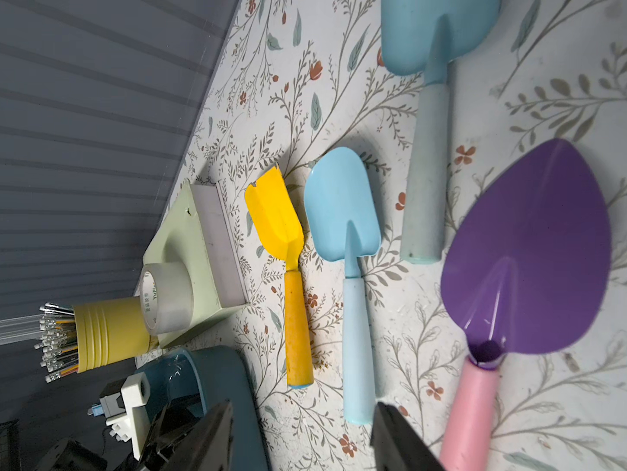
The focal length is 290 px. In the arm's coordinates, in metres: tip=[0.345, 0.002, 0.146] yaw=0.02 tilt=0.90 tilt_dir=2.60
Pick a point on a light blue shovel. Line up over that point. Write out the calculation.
Light blue shovel: pixel (339, 206)
Spot straight below the gripper: (461, 334)
Gap right in the image ≈ -0.094 m
Gap up in the image ≈ 0.084 m
Image right, in the arm's axes = (cos(yaw), sin(yaw)) = (cos(0.02), sin(0.02)) = (1.000, 0.020)
Image up, in the arm's axes = (-sin(yaw), cos(yaw)) = (-0.020, 1.000)
Move = gap right · image right + gap up · image up = -0.094 · (1.000, 0.020) + 0.084 · (-0.020, 1.000) = (-0.096, 0.082) m
Goal = tip + move = (0.345, 0.002) + (-0.096, 0.082) = (0.249, 0.084) m
Length of the move = √((-0.096)² + 0.082²) = 0.126 m
Lined up before the move (within 0.02 m)? 0.126 ≥ 0.02, so no
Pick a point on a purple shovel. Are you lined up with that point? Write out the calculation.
Purple shovel: pixel (527, 262)
Spot straight below the gripper: (461, 334)
Gap right in the image ≈ 0.038 m
Gap up in the image ≈ 0.046 m
Image right, in the arm's axes = (cos(yaw), sin(yaw)) = (cos(0.02), sin(0.02)) = (1.000, 0.020)
Image up, in the arm's axes = (-sin(yaw), cos(yaw)) = (-0.020, 1.000)
Move = gap right · image right + gap up · image up = 0.038 · (1.000, 0.020) + 0.046 · (-0.020, 1.000) = (0.037, 0.047) m
Goal = tip + move = (0.345, 0.002) + (0.037, 0.047) = (0.382, 0.049) m
Length of the move = √(0.037² + 0.047²) = 0.060 m
Lined up (within 0.02 m)? 0.060 ≥ 0.02, so no
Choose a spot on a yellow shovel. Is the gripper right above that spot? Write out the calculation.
Yellow shovel: pixel (276, 222)
Spot straight below the gripper: (461, 334)
Gap right in the image ≈ -0.183 m
Gap up in the image ≈ 0.075 m
Image right, in the arm's axes = (cos(yaw), sin(yaw)) = (cos(0.02), sin(0.02)) = (1.000, 0.020)
Image up, in the arm's axes = (-sin(yaw), cos(yaw)) = (-0.020, 1.000)
Move = gap right · image right + gap up · image up = -0.183 · (1.000, 0.020) + 0.075 · (-0.020, 1.000) = (-0.184, 0.071) m
Goal = tip + move = (0.345, 0.002) + (-0.184, 0.071) = (0.161, 0.073) m
Length of the move = √((-0.184)² + 0.071²) = 0.197 m
Lined up (within 0.02 m)? 0.197 ≥ 0.02, so no
